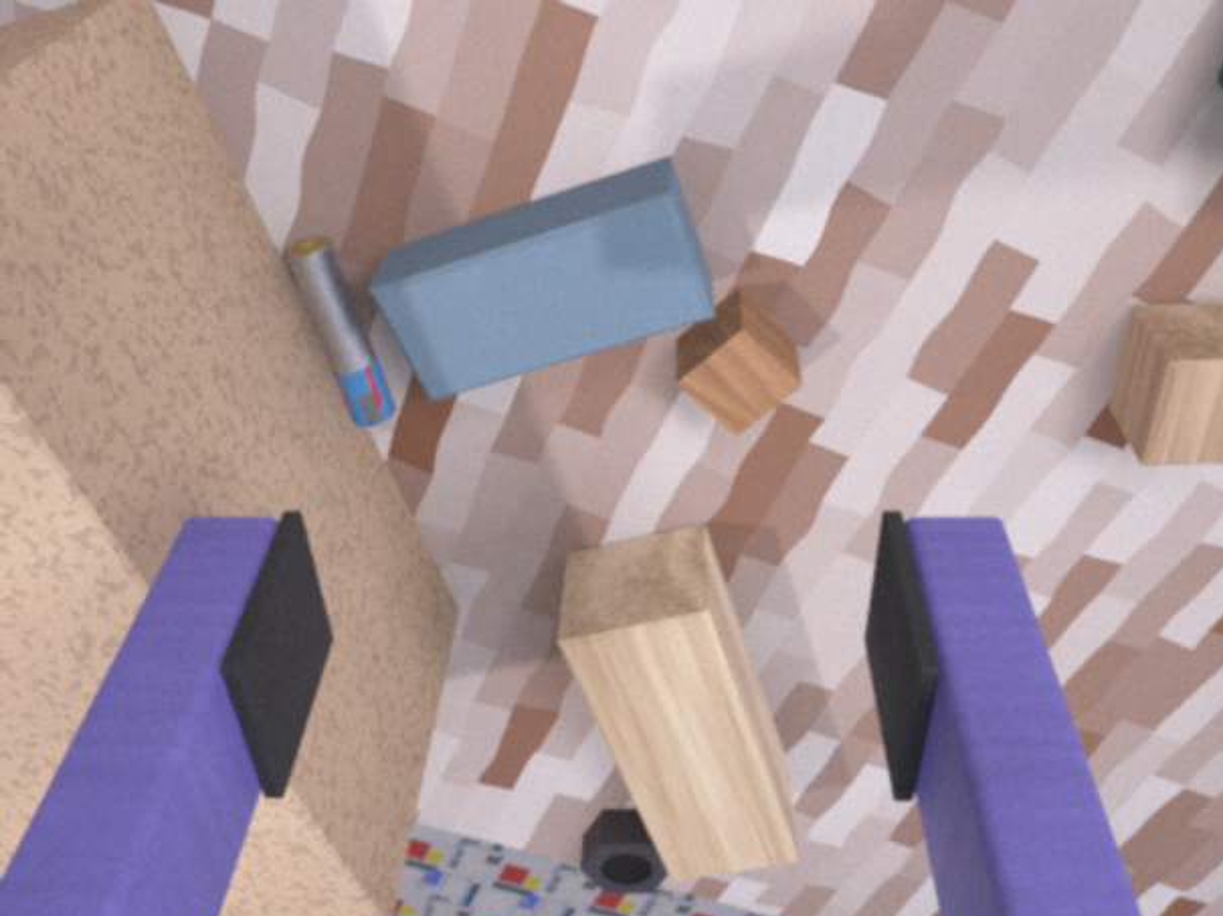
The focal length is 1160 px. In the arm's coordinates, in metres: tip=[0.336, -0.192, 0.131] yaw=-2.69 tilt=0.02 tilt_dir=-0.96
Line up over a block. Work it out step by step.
Block: at (546, 282)
Going straight down, the gripper lands at: (621, 257)
Offset right in the picture ~ -0.015 m
Offset up in the picture ~ -0.006 m
Picture right, in the arm's axes = (cos(yaw), sin(yaw)) = (cos(-2.69), sin(-2.69)) = (-0.900, -0.436)
Picture up, in the arm's axes = (-sin(yaw), cos(yaw)) = (0.436, -0.900)
Move = offset right * picture right + offset up * picture up = -0.015 * (-0.900, -0.436) + (-0.006) * (0.436, -0.900) = (0.011, 0.012) m
Target = tip + move = (0.336, -0.192) + (0.011, 0.012) = (0.347, -0.180) m
Length of the move = sqrt(0.011**2 + 0.012**2) = 0.016 m
Already lined up (within 0.02 m)? 0.016 < 0.02, so yes
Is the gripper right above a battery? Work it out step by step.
Battery: at (340, 330)
Going straight down, the gripper lands at: (621, 257)
Offset right in the picture ~ -0.062 m
Offset up in the picture ~ -0.023 m
Picture right, in the arm's axes = (cos(yaw), sin(yaw)) = (cos(-2.69), sin(-2.69)) = (-0.900, -0.436)
Picture up, in the arm's axes = (-sin(yaw), cos(yaw)) = (0.436, -0.900)
Move = offset right * picture right + offset up * picture up = -0.062 * (-0.900, -0.436) + (-0.023) * (0.436, -0.900) = (0.046, 0.048) m
Target = tip + move = (0.336, -0.192) + (0.046, 0.048) = (0.382, -0.144) m
Length of the move = sqrt(0.046**2 + 0.048**2) = 0.066 m
Lined up (within 0.02 m)? 0.066 >= 0.02, so no
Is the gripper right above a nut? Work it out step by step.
Nut: at (621, 868)
Going straight down, the gripper lands at: (621, 257)
Offset right in the picture ~ -0.006 m
Offset up in the picture ~ -0.221 m
Picture right, in the arm's axes = (cos(yaw), sin(yaw)) = (cos(-2.69), sin(-2.69)) = (-0.900, -0.436)
Picture up, in the arm's axes = (-sin(yaw), cos(yaw)) = (0.436, -0.900)
Move = offset right * picture right + offset up * picture up = -0.006 * (-0.900, -0.436) + (-0.221) * (0.436, -0.900) = (-0.091, 0.202) m
Target = tip + move = (0.336, -0.192) + (-0.091, 0.202) = (0.245, 0.010) m
Length of the move = sqrt((-0.091)**2 + 0.202**2) = 0.222 m
Lined up (within 0.02 m)? 0.222 >= 0.02, so no
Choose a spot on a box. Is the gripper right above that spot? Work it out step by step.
Box: at (172, 423)
Going straight down, the gripper lands at: (621, 257)
Offset right in the picture ~ -0.075 m
Offset up in the picture ~ -0.009 m
Picture right, in the arm's axes = (cos(yaw), sin(yaw)) = (cos(-2.69), sin(-2.69)) = (-0.900, -0.436)
Picture up, in the arm's axes = (-sin(yaw), cos(yaw)) = (0.436, -0.900)
Move = offset right * picture right + offset up * picture up = -0.075 * (-0.900, -0.436) + (-0.009) * (0.436, -0.900) = (0.064, 0.041) m
Target = tip + move = (0.336, -0.192) + (0.064, 0.041) = (0.400, -0.151) m
Length of the move = sqrt(0.064**2 + 0.041**2) = 0.076 m
Lined up (within 0.02 m)? 0.076 >= 0.02, so no
